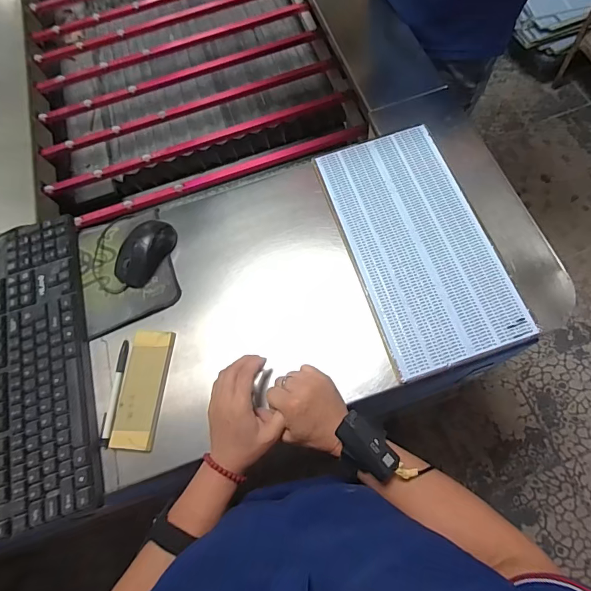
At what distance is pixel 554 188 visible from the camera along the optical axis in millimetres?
1600

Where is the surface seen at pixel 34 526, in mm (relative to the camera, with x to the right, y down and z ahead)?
(-306, 273, 516)

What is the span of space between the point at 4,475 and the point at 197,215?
1.394 ft

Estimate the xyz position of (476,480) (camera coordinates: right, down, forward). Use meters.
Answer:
(0.579, 0.588, 1.280)

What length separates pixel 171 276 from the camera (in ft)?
2.050

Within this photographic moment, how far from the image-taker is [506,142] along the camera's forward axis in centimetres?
171.6

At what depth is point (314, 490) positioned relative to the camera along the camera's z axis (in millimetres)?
411

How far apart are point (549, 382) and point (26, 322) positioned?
1.450 m

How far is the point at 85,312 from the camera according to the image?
61.9cm

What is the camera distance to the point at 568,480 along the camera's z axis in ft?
4.035

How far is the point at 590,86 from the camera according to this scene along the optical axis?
191.9 centimetres

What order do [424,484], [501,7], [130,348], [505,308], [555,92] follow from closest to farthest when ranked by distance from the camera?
1. [424,484]
2. [505,308]
3. [130,348]
4. [501,7]
5. [555,92]

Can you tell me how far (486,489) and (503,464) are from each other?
0.312 feet

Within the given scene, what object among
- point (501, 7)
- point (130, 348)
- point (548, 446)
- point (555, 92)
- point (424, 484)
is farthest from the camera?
point (555, 92)

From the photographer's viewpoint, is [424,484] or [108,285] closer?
[424,484]

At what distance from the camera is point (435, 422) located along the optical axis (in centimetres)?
135.1

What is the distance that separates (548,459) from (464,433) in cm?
26.2

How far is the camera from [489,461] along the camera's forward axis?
128.8 centimetres

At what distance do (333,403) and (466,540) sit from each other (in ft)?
0.619

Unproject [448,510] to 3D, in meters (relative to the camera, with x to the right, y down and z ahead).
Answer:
(0.156, 0.218, 0.409)

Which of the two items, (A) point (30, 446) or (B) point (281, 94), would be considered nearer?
(A) point (30, 446)

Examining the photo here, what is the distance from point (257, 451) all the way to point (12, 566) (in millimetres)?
1609
